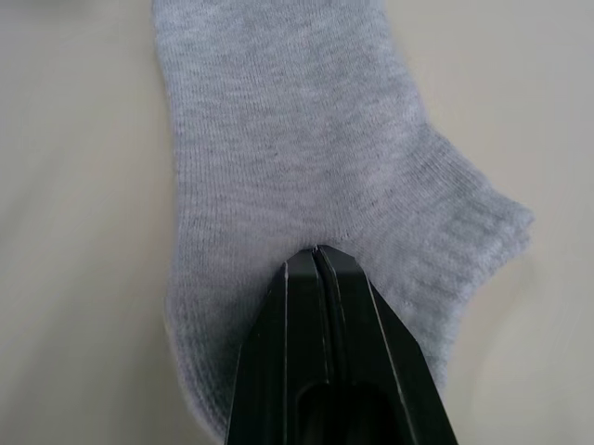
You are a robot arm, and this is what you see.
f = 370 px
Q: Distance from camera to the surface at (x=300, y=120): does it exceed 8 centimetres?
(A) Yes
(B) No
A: A
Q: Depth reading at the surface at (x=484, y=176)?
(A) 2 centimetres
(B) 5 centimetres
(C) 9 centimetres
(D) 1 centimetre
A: C
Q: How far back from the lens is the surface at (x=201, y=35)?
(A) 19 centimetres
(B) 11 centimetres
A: B
